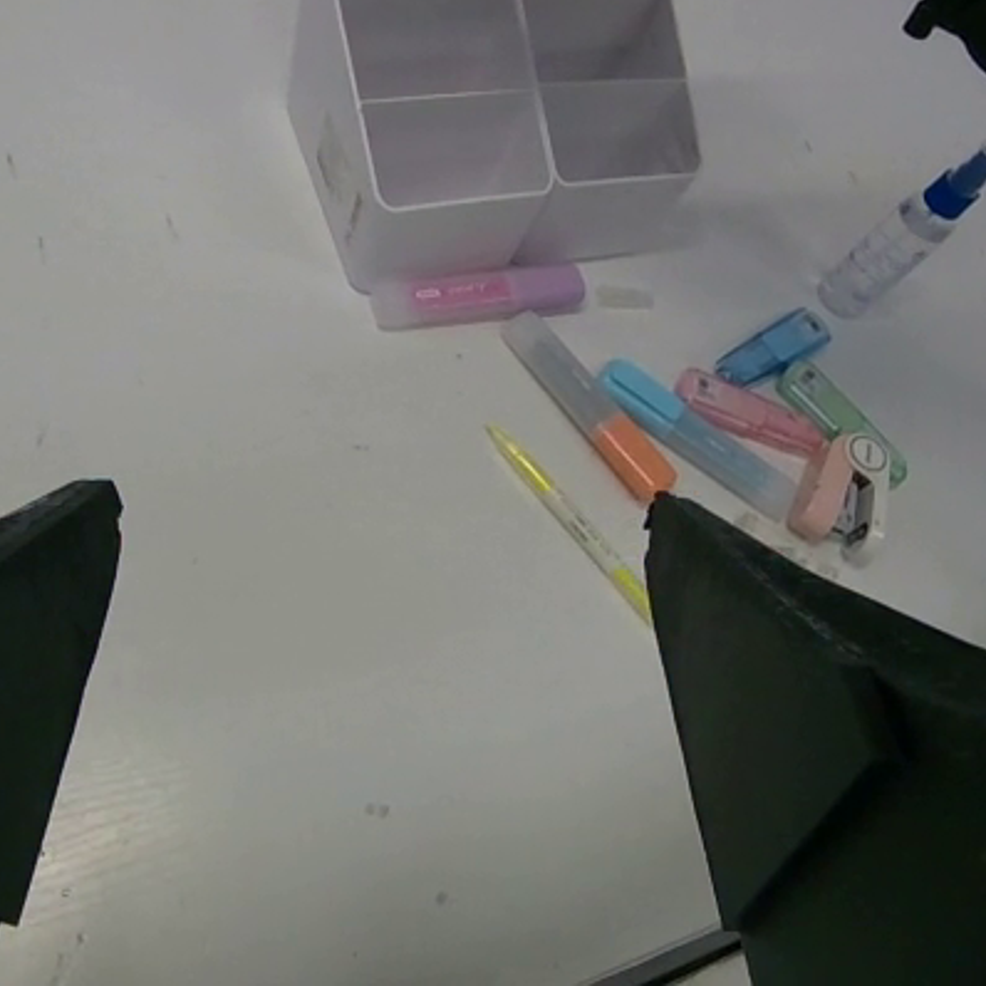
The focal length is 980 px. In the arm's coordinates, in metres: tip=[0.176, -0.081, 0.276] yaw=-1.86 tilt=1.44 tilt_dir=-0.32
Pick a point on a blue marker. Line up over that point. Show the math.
Blue marker: at (632, 390)
Spot straight below the gripper: (215, 800)
Error right in the picture ≈ 0.186 m
Error up in the picture ≈ 0.205 m
Picture right, in the arm's axes = (cos(yaw), sin(yaw)) = (cos(-1.86), sin(-1.86)) = (-0.285, -0.958)
Picture up, in the arm's axes = (-sin(yaw), cos(yaw)) = (0.958, -0.285)
Move = error right * picture right + error up * picture up = 0.186 * (-0.285, -0.958) + 0.205 * (0.958, -0.285) = (0.143, -0.237) m
New position = tip + move = (0.176, -0.081) + (0.143, -0.237) = (0.319, -0.318) m
Length of the move = sqrt(0.143^2 + (-0.237)^2) = 0.277 m
Lined up to begin with (within 0.02 m)? 0.277 >= 0.02, so no
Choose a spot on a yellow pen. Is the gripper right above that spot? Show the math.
Yellow pen: at (541, 484)
Spot straight below the gripper: (215, 800)
Error right in the picture ≈ 0.138 m
Error up in the picture ≈ 0.151 m
Picture right, in the arm's axes = (cos(yaw), sin(yaw)) = (cos(-1.86), sin(-1.86)) = (-0.285, -0.958)
Picture up, in the arm's axes = (-sin(yaw), cos(yaw)) = (0.958, -0.285)
Move = error right * picture right + error up * picture up = 0.138 * (-0.285, -0.958) + 0.151 * (0.958, -0.285) = (0.105, -0.175) m
New position = tip + move = (0.176, -0.081) + (0.105, -0.175) = (0.281, -0.256) m
Length of the move = sqrt(0.105^2 + (-0.175)^2) = 0.204 m
Lined up (within 0.02 m)? 0.204 >= 0.02, so no
